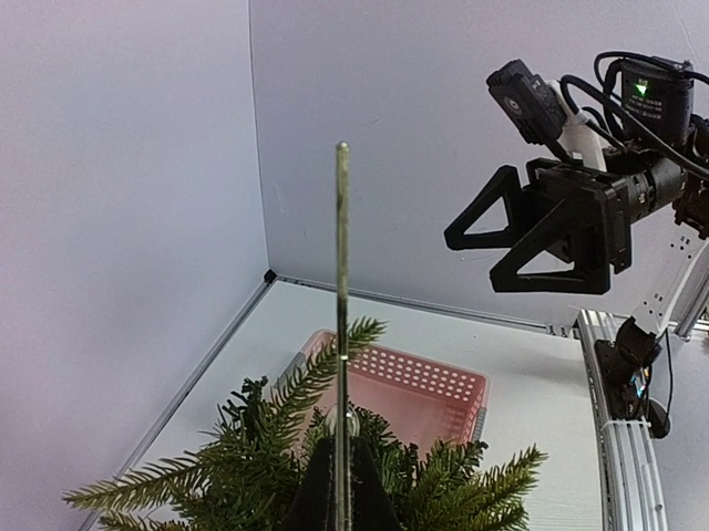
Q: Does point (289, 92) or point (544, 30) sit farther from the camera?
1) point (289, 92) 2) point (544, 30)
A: 1) point (289, 92)
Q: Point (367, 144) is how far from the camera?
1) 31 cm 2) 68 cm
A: 2) 68 cm
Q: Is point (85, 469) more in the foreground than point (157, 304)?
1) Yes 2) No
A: 1) Yes
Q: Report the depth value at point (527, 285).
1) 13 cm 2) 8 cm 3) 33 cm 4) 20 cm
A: 4) 20 cm
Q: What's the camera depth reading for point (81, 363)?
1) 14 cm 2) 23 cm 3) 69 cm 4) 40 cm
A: 4) 40 cm
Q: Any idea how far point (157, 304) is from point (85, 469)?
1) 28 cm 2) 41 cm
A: 1) 28 cm
